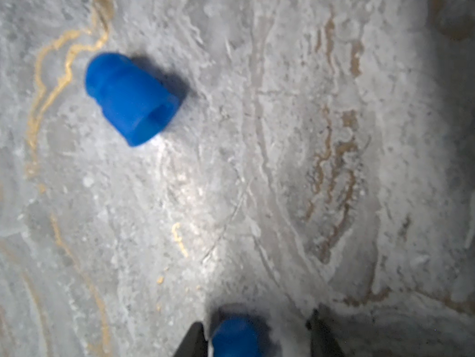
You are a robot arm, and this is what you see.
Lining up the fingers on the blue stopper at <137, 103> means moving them 3.0 cm to the left and 6.8 cm up.
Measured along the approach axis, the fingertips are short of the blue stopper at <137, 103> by 0.7 cm.
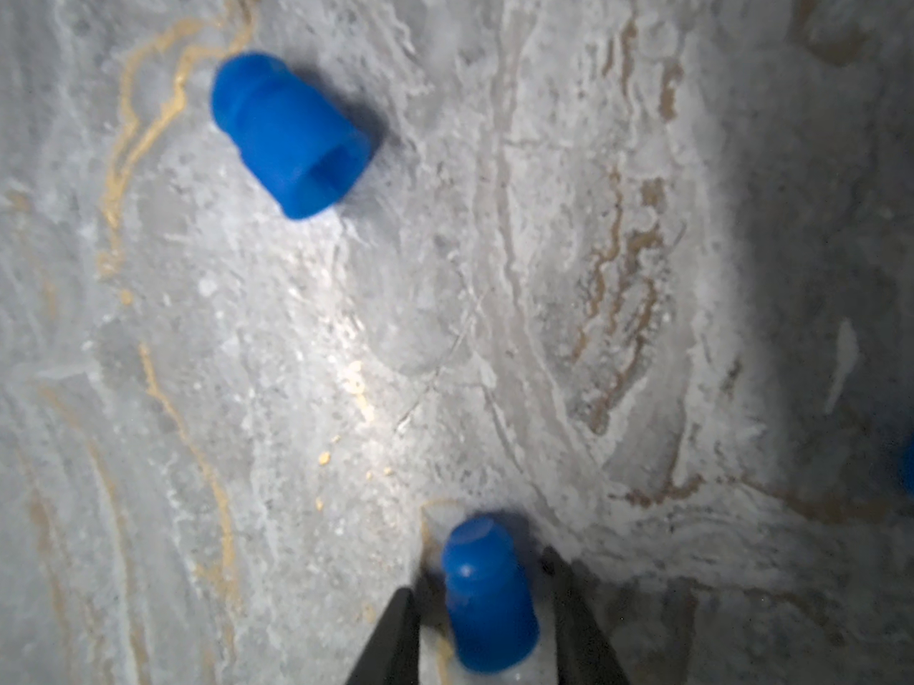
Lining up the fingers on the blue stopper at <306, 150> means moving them 2.6 cm to the left and 8.1 cm up.
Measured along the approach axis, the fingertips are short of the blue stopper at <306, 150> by 0.6 cm.
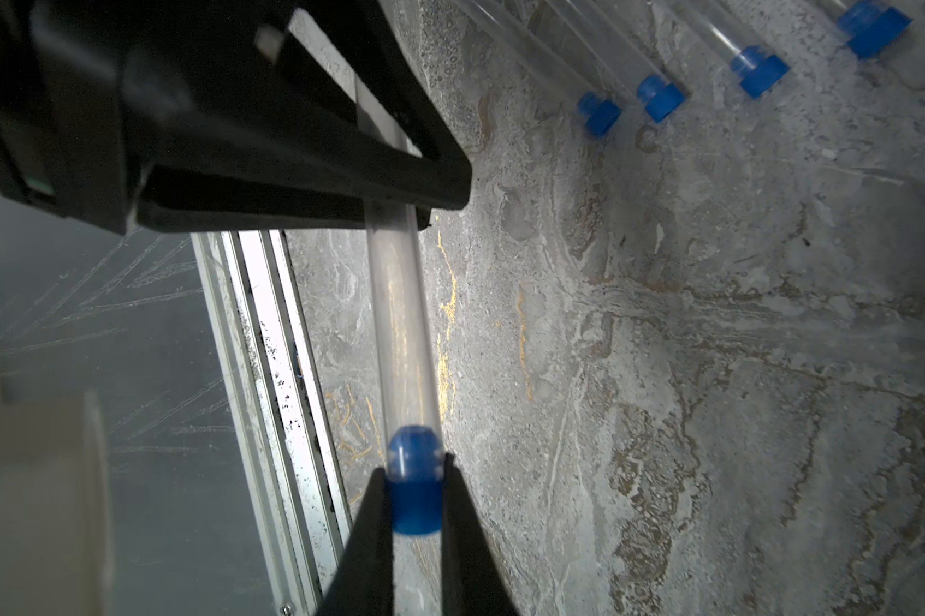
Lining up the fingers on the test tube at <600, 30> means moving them 9.6 cm to the right and 11.4 cm up.
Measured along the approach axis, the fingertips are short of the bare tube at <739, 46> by 15.5 cm.
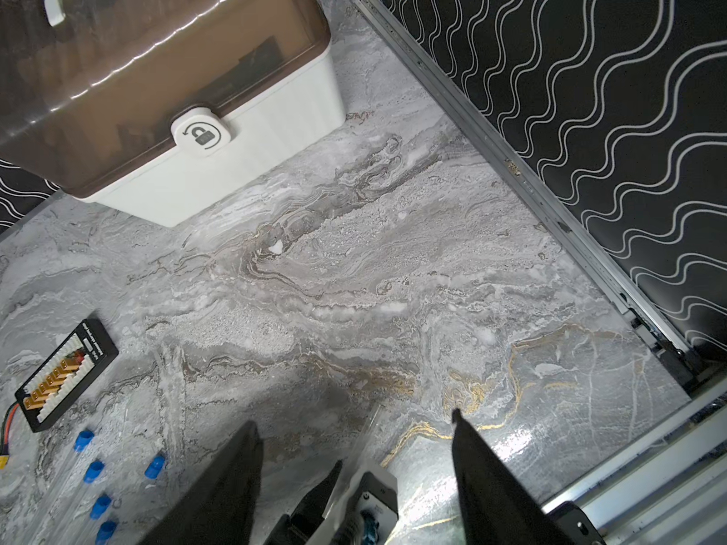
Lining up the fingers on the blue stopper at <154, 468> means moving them 26.3 cm to the left and 29.7 cm down.
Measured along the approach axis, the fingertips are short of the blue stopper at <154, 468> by 17.4 cm.
